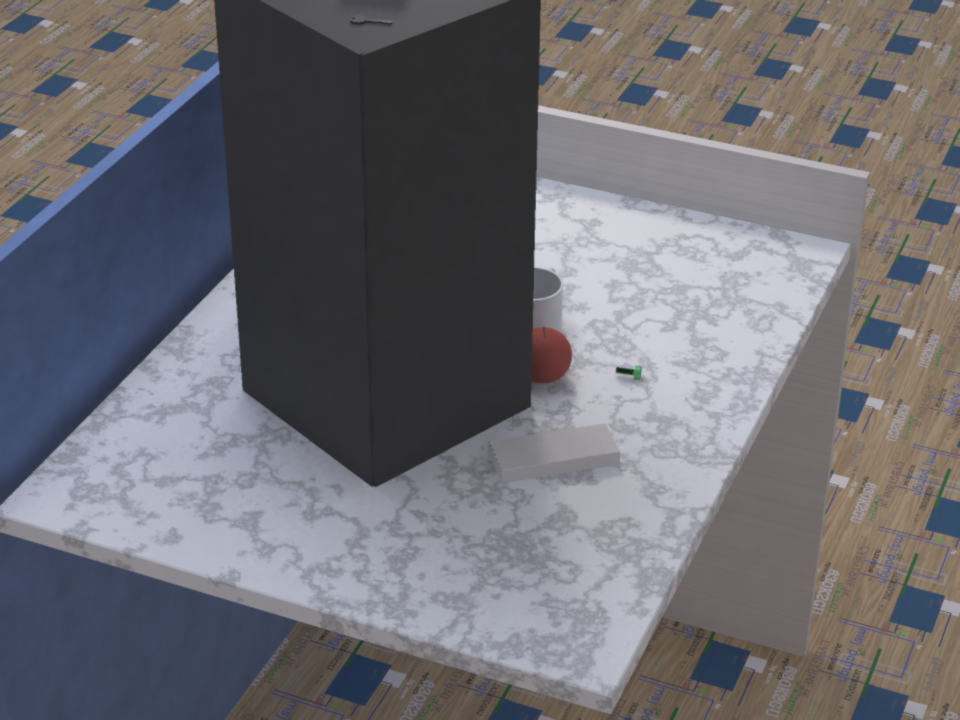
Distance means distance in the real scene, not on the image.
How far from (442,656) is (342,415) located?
0.379 m

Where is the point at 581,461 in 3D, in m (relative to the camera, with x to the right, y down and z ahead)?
(0.131, 0.131, 2.671)

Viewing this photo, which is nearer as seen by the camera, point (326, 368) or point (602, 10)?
point (326, 368)

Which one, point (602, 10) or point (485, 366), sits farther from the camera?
point (602, 10)

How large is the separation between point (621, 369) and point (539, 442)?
216 mm

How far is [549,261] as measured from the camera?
310.1 cm

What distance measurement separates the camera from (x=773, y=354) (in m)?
2.902

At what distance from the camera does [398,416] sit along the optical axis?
2617 mm

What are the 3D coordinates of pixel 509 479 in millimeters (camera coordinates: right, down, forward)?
(38, 154, 2657)

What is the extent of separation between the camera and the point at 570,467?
267.2cm

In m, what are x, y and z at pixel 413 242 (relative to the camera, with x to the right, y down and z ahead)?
(-0.080, -0.142, 2.492)

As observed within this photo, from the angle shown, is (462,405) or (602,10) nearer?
(462,405)

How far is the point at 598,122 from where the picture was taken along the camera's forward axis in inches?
126.67

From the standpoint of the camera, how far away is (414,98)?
7.825 ft

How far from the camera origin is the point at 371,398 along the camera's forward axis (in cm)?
257.2

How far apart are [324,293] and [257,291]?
161 mm

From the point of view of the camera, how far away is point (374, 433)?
260.0cm

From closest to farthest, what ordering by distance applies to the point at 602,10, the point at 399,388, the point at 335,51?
the point at 335,51 < the point at 399,388 < the point at 602,10

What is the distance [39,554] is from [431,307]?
65.9 centimetres

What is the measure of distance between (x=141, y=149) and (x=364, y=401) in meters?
0.501

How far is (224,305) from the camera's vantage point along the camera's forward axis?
2.997 metres

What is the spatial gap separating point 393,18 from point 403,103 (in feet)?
0.324

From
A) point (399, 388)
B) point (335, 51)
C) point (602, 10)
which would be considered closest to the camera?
point (335, 51)
